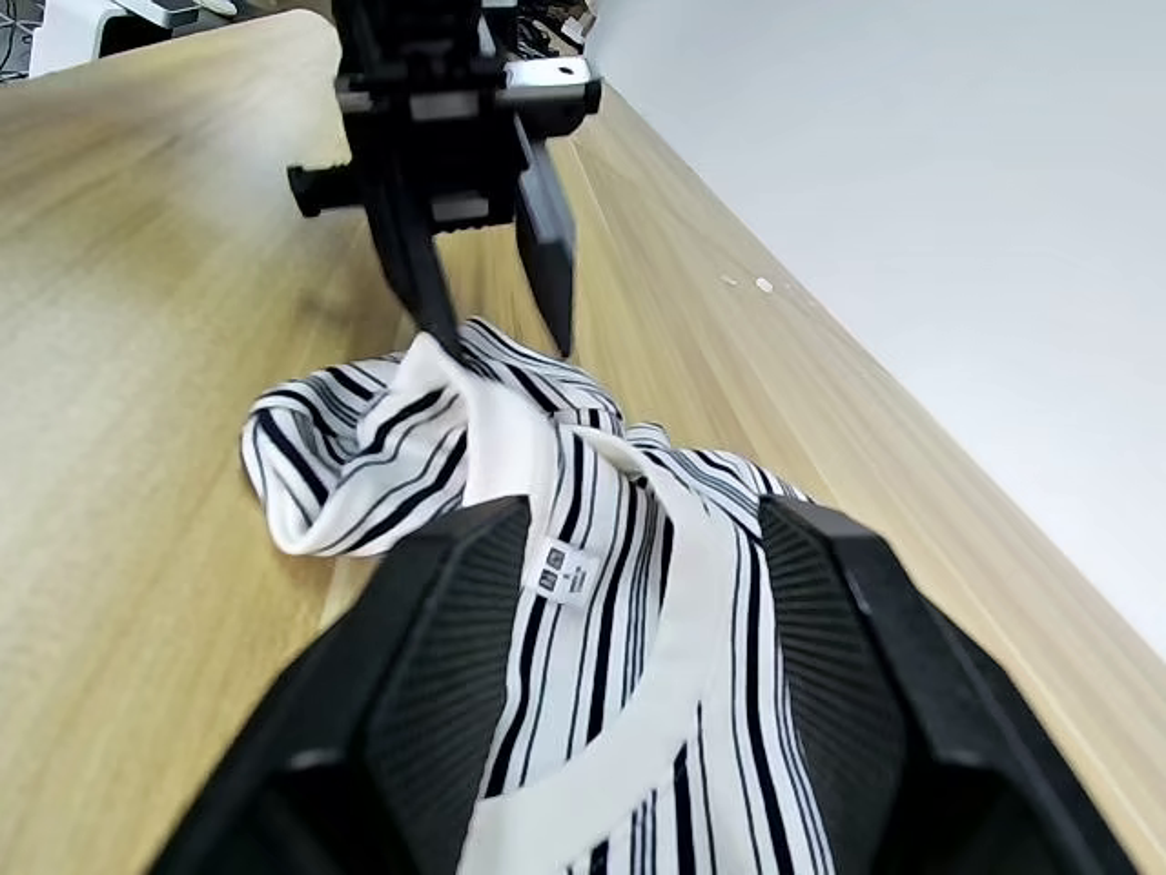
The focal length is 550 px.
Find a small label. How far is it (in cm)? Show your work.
Position in the image: (565, 573)
Endpoints: (534, 562), (593, 586)
Apparent span = √((593 − 534)² + (586 − 562)²) = 64 px
Physical span ≈ 2.0 cm
Depth = focal length × physical span ÷ apparent span = 550 × 2.0 ÷ 64 = 17.2 cm
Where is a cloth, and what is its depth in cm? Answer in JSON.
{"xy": [645, 755], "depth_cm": 14.2}
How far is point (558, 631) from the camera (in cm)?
15.7
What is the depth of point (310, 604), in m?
0.14
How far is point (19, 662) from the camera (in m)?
0.10
